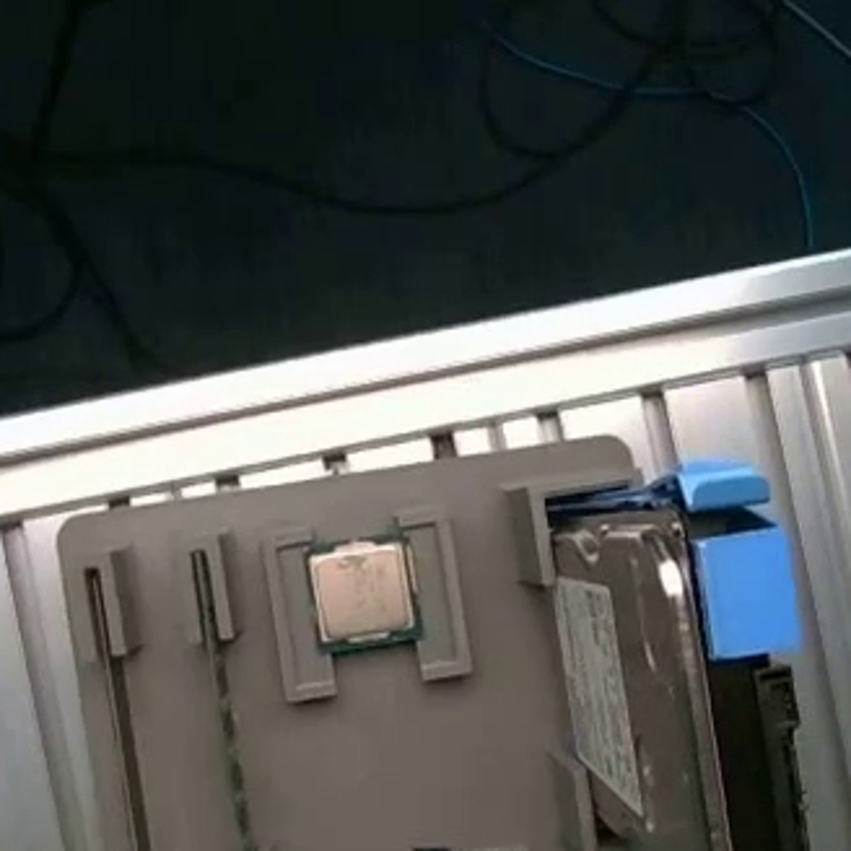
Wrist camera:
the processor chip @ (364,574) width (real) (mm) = 34
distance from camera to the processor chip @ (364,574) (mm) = 352
